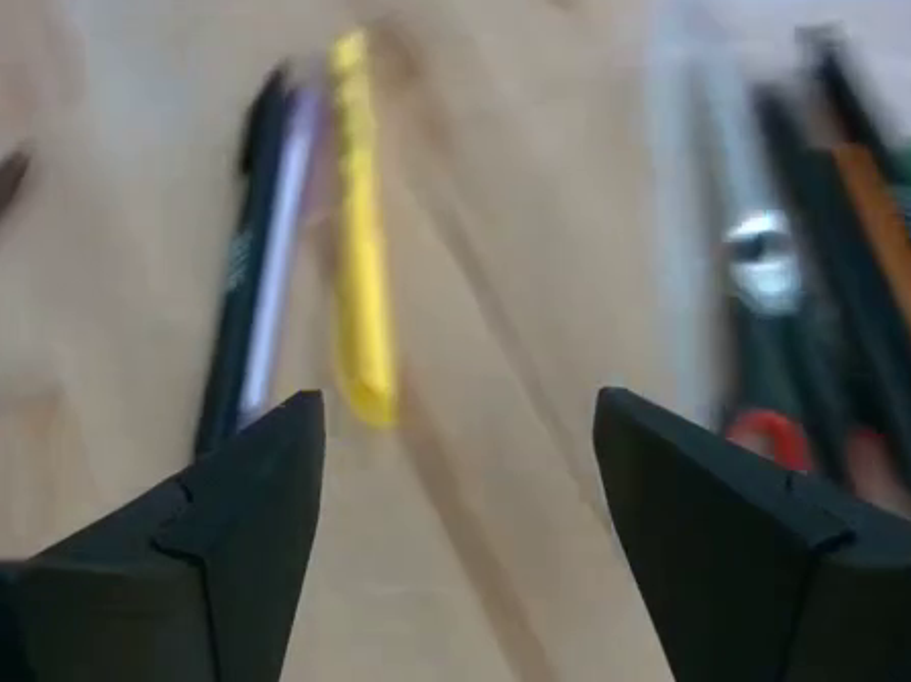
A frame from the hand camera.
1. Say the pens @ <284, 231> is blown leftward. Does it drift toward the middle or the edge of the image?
the edge
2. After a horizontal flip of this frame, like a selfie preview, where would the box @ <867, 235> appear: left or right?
left
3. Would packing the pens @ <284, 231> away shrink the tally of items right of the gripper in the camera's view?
no
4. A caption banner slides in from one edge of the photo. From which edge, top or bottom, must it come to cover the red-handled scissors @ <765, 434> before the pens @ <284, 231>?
bottom
